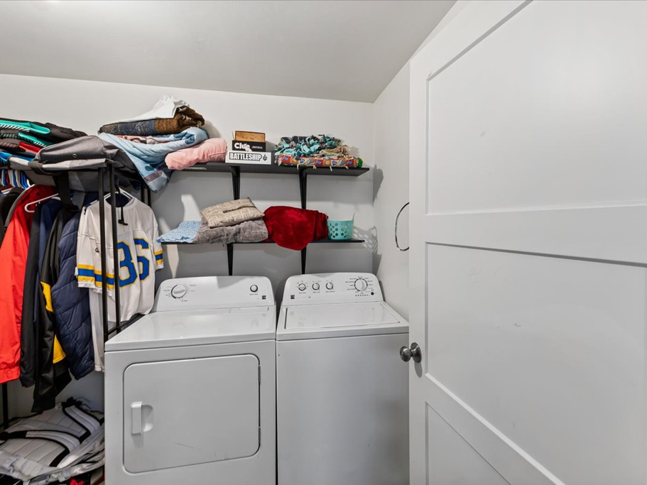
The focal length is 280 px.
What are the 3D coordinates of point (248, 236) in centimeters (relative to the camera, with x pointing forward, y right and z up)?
(168, -43, 4)

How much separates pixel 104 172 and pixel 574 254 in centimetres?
190

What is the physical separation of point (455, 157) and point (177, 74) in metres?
1.79

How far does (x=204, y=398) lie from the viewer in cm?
133

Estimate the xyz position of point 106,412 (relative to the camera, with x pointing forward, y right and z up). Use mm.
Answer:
(1285, -938, -743)

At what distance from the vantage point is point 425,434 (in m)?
0.99

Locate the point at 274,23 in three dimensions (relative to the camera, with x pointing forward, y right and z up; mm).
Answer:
(1301, -218, 1002)

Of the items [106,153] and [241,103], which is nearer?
[106,153]

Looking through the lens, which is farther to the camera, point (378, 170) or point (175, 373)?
point (378, 170)

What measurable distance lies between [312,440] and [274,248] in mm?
1193

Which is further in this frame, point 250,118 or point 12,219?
point 250,118

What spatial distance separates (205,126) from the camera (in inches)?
78.7

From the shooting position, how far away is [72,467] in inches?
59.3

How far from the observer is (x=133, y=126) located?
1.73 m

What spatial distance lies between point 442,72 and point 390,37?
0.68m

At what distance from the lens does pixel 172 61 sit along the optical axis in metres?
1.64

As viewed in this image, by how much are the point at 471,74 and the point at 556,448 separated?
92 centimetres

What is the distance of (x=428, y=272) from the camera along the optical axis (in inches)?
38.7

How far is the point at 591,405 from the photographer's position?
0.49 m

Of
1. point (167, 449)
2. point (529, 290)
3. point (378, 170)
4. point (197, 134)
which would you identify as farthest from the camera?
point (378, 170)

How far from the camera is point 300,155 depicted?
1.76 m

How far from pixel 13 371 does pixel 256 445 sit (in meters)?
1.21

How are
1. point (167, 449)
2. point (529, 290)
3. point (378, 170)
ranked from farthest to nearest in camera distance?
point (378, 170) > point (167, 449) > point (529, 290)
